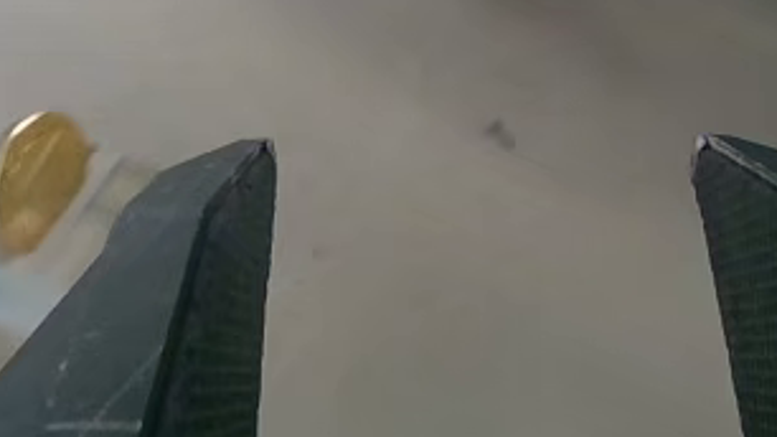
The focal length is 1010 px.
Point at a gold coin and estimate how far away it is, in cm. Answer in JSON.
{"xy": [41, 168], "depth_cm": 17.3}
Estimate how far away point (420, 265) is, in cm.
18.9
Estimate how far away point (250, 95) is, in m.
0.22
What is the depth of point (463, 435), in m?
0.16
